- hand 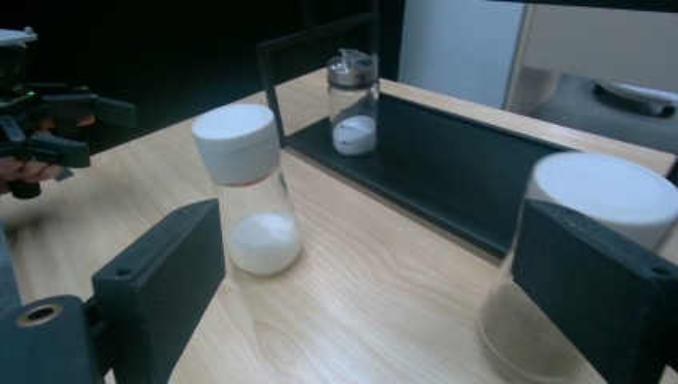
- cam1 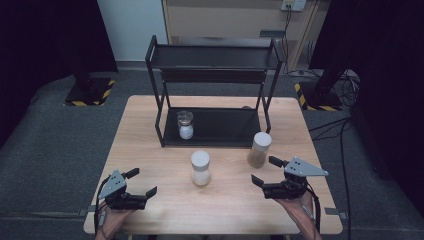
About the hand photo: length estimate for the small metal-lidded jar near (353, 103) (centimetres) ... 12.2
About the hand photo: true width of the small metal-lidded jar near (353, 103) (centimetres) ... 5.8
